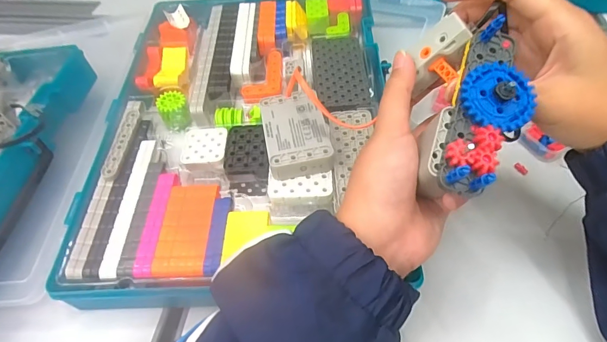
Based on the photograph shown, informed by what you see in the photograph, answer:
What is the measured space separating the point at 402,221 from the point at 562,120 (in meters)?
0.108

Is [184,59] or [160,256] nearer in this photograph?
[160,256]

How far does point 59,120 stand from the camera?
1.229ft

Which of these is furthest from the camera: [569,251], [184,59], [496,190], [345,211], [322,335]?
[184,59]

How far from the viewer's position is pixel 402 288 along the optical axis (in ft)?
0.683

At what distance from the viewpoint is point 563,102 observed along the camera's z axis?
21.9 cm

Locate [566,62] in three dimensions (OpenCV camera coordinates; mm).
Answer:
(150, -61, 220)

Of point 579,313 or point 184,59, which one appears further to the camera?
point 184,59

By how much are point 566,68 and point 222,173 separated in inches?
9.63

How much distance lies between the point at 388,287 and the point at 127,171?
0.230 meters

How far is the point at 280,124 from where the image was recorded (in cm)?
31.4

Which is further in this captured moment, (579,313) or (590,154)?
(579,313)

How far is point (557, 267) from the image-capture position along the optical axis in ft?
0.969

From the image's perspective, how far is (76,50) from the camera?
0.398 meters

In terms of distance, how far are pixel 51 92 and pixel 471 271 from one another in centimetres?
40.3

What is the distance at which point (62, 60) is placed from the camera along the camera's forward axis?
0.384 metres

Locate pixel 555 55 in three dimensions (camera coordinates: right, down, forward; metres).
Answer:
(0.146, -0.067, 0.224)

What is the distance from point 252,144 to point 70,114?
0.201m

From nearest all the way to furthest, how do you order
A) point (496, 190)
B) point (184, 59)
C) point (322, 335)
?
point (322, 335) → point (496, 190) → point (184, 59)

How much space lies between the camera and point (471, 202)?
33.4 centimetres

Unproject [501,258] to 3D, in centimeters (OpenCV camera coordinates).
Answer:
(15.6, 6.9, 30.5)

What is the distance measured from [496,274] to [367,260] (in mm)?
152

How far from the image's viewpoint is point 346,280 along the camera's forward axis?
0.204 metres
